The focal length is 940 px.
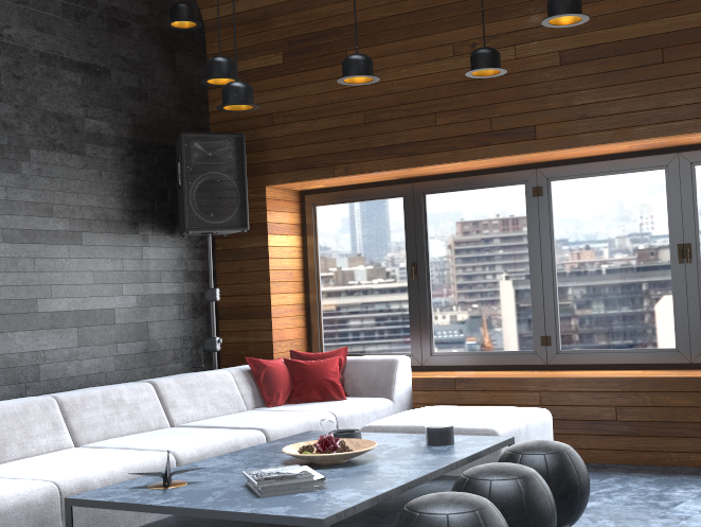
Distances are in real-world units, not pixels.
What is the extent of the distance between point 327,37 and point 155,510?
4326mm

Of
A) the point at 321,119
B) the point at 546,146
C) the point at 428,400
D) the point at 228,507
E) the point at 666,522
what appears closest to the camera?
the point at 228,507

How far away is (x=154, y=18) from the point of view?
6855mm

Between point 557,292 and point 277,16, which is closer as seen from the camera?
point 557,292

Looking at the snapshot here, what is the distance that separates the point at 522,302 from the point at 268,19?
111 inches

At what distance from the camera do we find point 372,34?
6568 mm

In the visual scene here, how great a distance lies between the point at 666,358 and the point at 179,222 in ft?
11.5

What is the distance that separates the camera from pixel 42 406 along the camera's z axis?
4661 millimetres

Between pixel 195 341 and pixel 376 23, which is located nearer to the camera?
pixel 376 23

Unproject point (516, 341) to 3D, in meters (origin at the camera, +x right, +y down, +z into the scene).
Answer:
(1.16, 0.55, 6.50)

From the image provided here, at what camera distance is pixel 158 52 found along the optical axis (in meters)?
6.87

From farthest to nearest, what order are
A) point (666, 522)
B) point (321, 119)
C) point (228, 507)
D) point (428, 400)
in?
point (321, 119), point (428, 400), point (666, 522), point (228, 507)

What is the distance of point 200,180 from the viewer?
655cm

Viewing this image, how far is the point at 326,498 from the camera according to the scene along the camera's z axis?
3.17 metres

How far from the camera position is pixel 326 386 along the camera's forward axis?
19.9 ft

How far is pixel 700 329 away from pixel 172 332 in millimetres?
3626

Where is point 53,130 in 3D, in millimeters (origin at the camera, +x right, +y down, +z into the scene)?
(-1865, -833, 6006)

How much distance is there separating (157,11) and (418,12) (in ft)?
6.36

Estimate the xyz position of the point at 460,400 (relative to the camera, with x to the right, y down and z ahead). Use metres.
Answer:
(0.73, 0.91, 6.21)

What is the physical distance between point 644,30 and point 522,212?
150 centimetres

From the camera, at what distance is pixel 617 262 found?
6133 millimetres

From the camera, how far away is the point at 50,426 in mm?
4627
